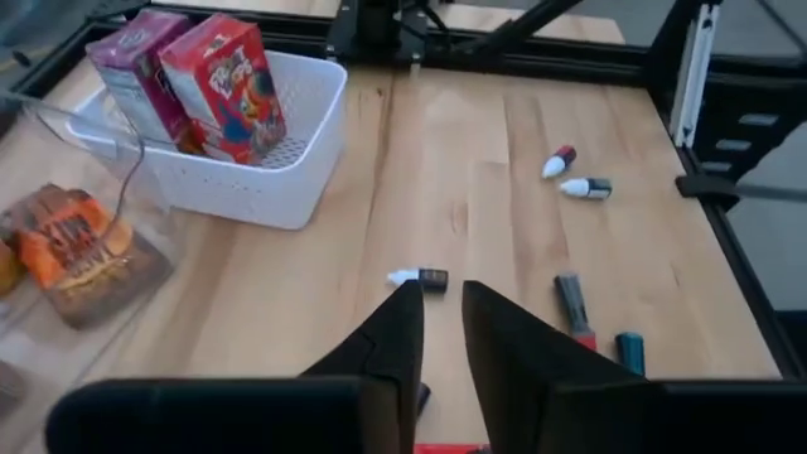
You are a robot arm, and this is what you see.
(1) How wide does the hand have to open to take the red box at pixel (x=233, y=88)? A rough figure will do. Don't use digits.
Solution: eight centimetres
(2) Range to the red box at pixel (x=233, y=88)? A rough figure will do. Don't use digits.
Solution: thirty-four centimetres
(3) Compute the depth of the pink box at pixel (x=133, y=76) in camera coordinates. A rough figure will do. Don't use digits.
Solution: thirty centimetres
